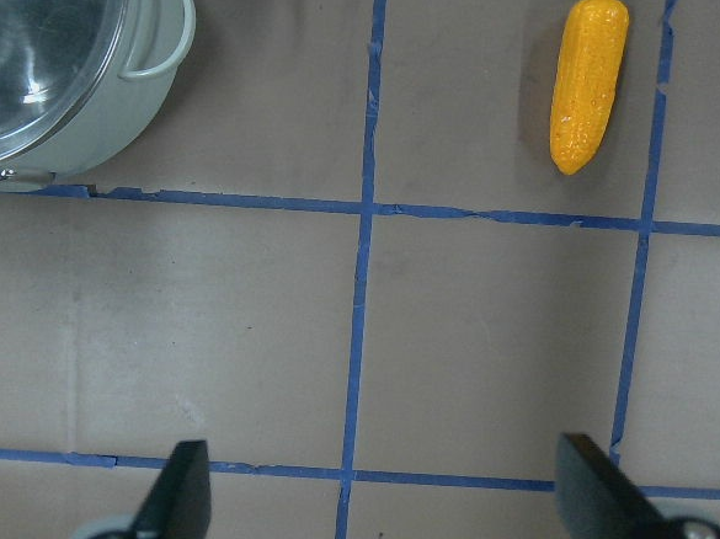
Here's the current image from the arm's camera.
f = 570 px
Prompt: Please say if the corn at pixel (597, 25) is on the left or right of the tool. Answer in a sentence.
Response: The corn at pixel (597, 25) lies to the gripper's right.

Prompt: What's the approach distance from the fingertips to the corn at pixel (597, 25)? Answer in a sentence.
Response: The remaining forward travel before the fingers are even with the corn at pixel (597, 25) is 28.2 centimetres.

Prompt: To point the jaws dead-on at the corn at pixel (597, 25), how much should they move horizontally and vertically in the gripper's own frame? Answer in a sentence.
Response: In the gripper's frame, pointing the fingers straight at the corn at pixel (597, 25) calls for a shift of 18.2 centimetres to the right and 19.6 centimetres up.

